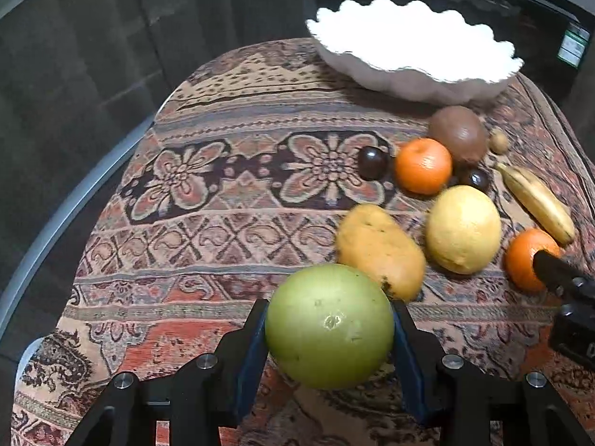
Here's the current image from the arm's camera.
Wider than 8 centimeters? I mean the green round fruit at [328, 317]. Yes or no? no
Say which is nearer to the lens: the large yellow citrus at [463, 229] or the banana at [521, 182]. the large yellow citrus
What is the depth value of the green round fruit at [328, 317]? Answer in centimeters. 8.7 centimeters
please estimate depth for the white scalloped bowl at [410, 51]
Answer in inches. 14.3 inches
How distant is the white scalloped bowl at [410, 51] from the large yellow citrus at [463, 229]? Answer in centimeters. 33.3 centimeters
